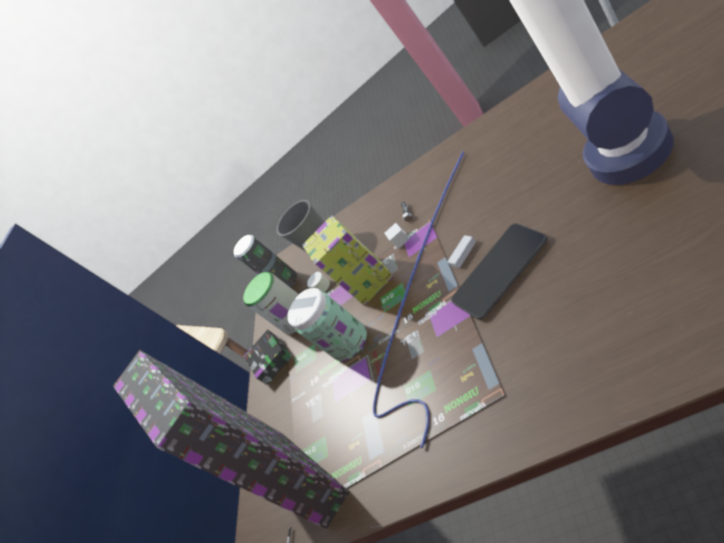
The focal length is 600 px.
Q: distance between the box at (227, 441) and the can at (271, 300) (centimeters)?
~39.2 cm
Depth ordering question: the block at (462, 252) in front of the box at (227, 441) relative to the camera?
No
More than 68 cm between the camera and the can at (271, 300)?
Yes
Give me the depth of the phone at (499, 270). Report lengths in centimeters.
~87.0 cm
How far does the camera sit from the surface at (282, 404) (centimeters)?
~102.9 cm
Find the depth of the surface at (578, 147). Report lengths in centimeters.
~92.7 cm
